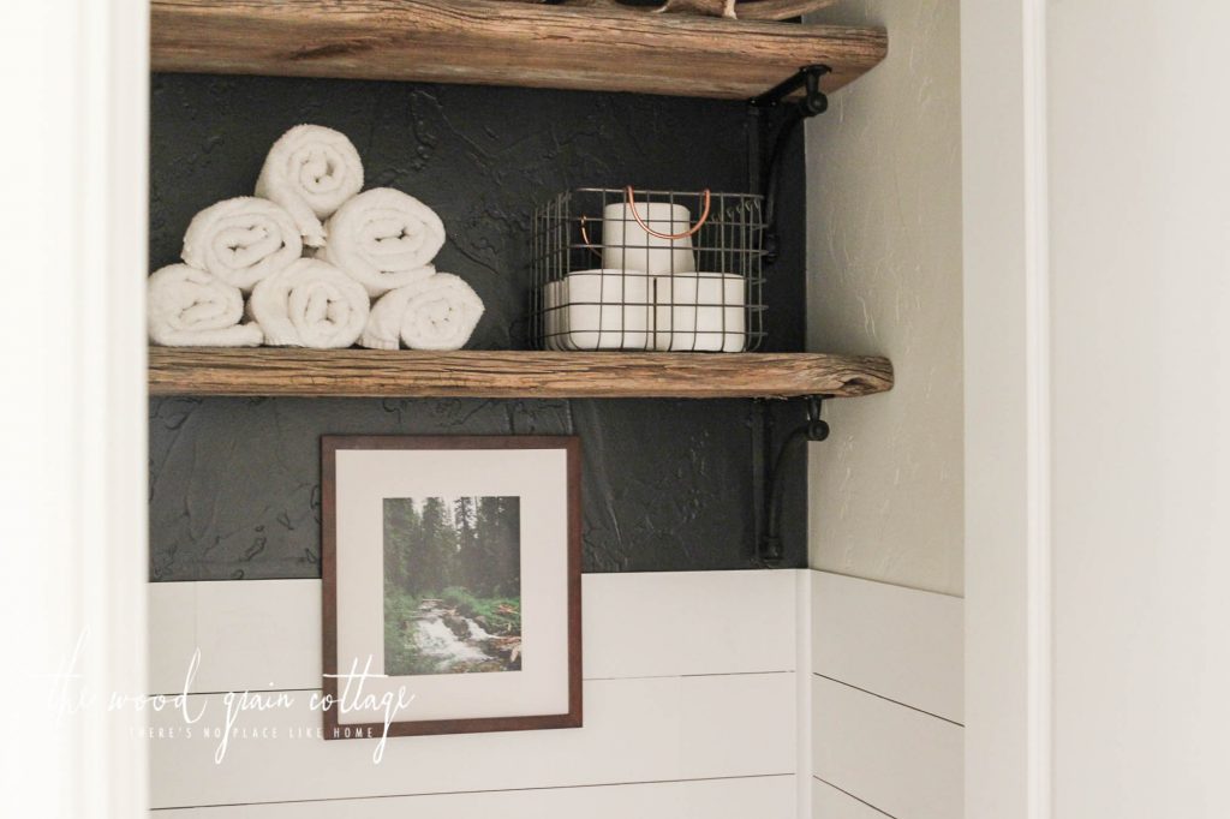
object width the rolled white towel at x=384, y=240 = 0.14 metres
object width the white picture mat at x=536, y=574 = 0.30 metres
object width the forest photograph at x=452, y=585 = 0.17 metres
3D dist the rolled white towel at x=384, y=240 to the white picture mat at x=536, y=574 = 0.49 metres
estimated depth of the rolled white towel at x=384, y=240 = 2.07 metres
the forest photograph at x=452, y=585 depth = 2.27 metres
the grid patterned container at x=650, y=271 real-world length = 0.27 metres
